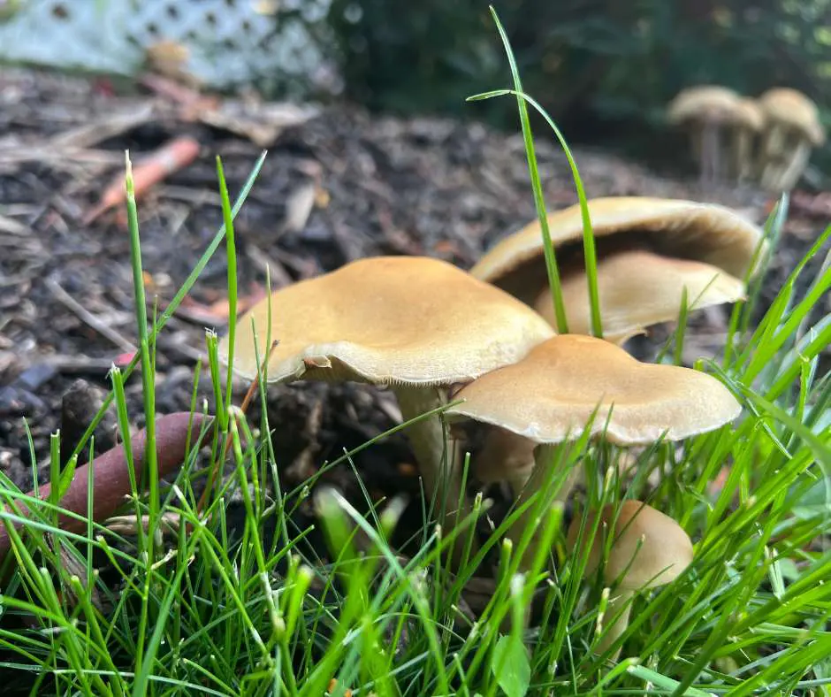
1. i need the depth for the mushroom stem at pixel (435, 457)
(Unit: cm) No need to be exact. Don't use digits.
twenty-three centimetres
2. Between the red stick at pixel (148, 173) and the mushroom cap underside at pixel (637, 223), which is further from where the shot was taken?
the red stick
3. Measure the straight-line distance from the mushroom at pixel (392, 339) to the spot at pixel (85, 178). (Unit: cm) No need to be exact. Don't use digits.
nineteen centimetres
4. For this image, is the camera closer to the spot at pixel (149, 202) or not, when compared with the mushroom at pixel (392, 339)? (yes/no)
no
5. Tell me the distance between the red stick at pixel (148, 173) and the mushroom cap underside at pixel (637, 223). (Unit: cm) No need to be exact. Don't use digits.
nineteen centimetres
